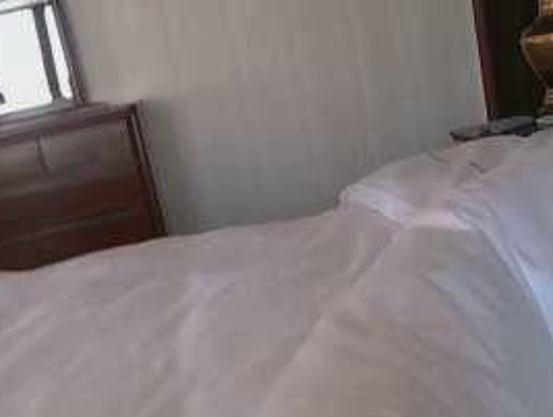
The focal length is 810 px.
Input: Distance, the surface at 460,30 to the surface at 210,324, in feet? No need to be exact.
Output: 10
Input: Distance, the surface at 245,245 to the surface at 166,28, in feet? No need to be exact.
Output: 7
Input: Distance, the surface at 404,125 to the surface at 226,196, in feet? No need to be exact.
Output: 3
Input: Estimate the distance from the camera to the surface at 119,260. (Unit: feet) No need to be exact.
Output: 5
Input: Find the depth of the surface at 460,30. (Unit: feet) No need to be exact.
Output: 12
